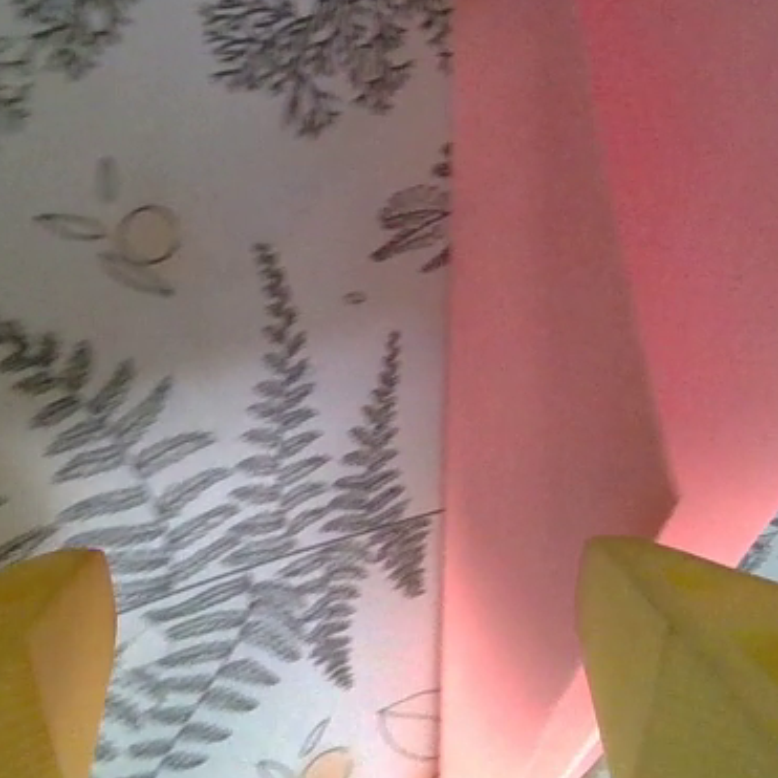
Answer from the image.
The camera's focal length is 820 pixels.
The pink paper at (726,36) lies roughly 76 mm from the fingertips.
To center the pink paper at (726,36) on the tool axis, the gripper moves 44 mm right and 57 mm up.
